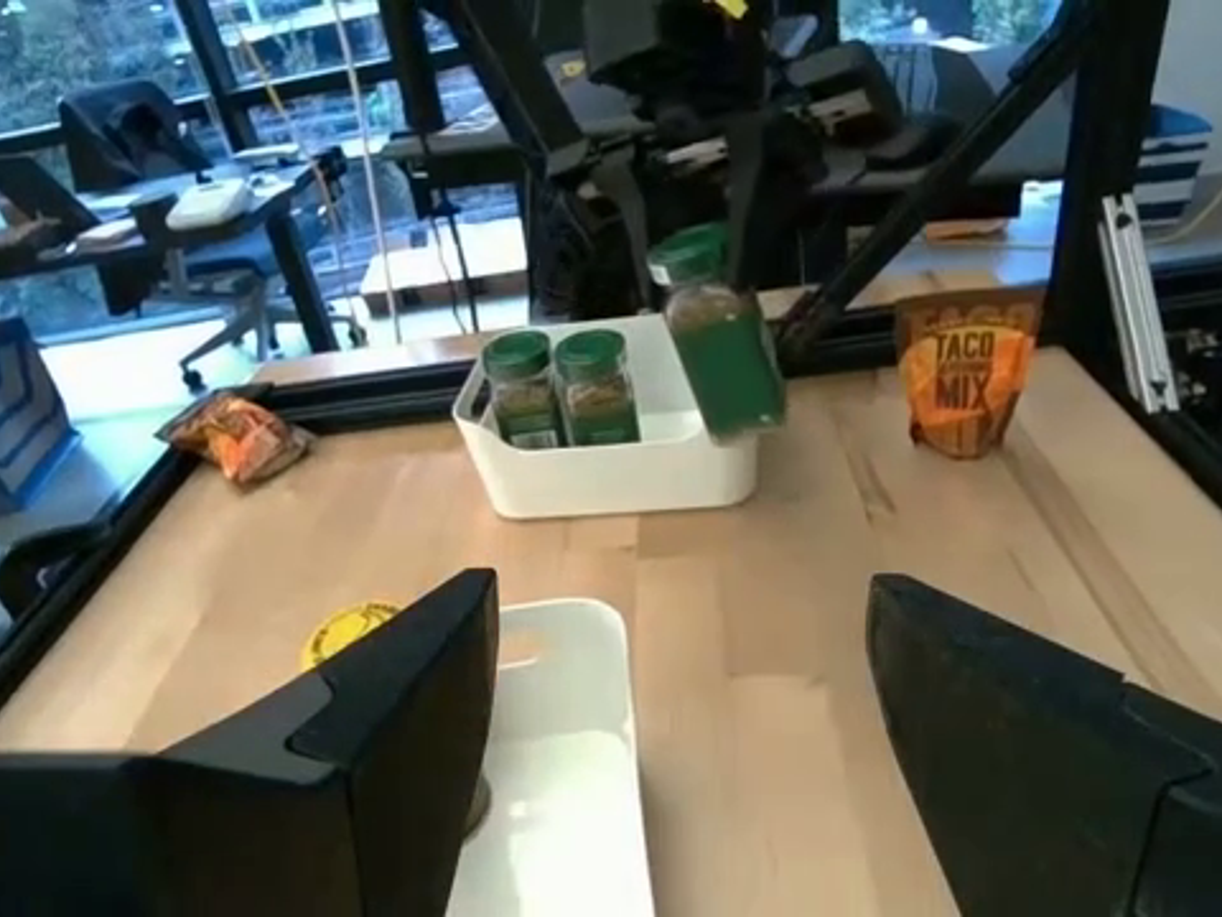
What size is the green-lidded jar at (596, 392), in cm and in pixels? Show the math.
True size ~ 7.2 cm
Edge pixels: (586, 331), (605, 444)
Apparent size = sqrt((605 - 586)**2 + (444 - 331)**2) = 115 px
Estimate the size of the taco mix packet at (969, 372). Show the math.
True size ~ 10.7 cm
Edge pixels: (969, 291), (969, 457)
Apparent size = 457 - 291 = 166 px
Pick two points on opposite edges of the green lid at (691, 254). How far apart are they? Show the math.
True size ~ 3.6 cm
Edge pixels: (651, 262), (726, 248)
Apparent size = sqrt((726 - 651)**2 + (262 - 248)**2) = 76 px
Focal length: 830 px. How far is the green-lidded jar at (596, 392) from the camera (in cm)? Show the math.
Distance = focal length * true size / apparent size = 830 * 7.2 / 115 = 52.0 cm
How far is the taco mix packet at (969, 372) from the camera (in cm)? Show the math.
Distance = focal length * true size / apparent size = 830 * 10.7 / 166 = 53.5 cm
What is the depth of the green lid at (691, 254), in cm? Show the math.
Distance = focal length * true size / apparent size = 830 * 3.6 / 76 = 39.3 cm
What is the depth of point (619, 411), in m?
0.52
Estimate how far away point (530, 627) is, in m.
0.37
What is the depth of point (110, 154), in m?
2.60
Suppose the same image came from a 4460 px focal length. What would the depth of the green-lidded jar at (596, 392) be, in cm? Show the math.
Distance = focal length * true size / apparent size = 4460 * 7.2 / 115 = 279.2 cm
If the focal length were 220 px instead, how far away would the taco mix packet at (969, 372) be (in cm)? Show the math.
Distance = focal length * true size / apparent size = 220 * 10.7 / 166 = 14.2 cm
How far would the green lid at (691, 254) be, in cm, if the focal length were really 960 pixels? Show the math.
Distance = focal length * true size / apparent size = 960 * 3.6 / 76 = 45.5 cm
